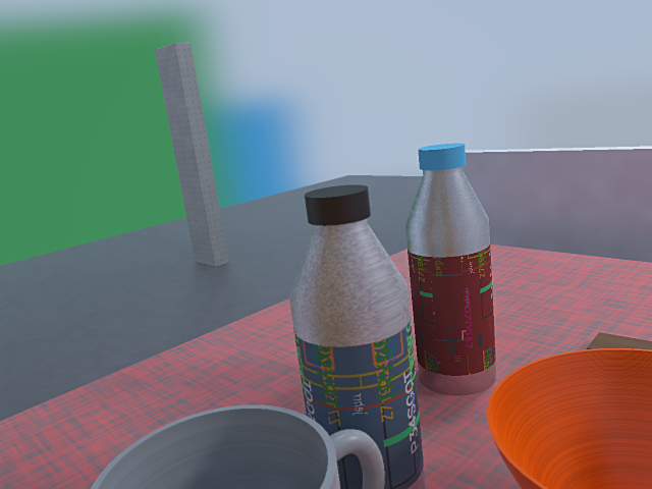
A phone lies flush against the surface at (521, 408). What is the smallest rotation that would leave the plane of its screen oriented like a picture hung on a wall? Roughly 25°
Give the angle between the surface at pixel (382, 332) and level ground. Roughly 90°
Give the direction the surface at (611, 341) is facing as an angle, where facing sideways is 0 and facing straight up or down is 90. Roughly 90°
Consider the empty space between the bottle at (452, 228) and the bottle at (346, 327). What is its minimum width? Roughly 73 millimeters
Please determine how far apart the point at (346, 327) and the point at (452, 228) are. Roughly 132 millimeters
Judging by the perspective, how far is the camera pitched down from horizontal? Roughly 15°
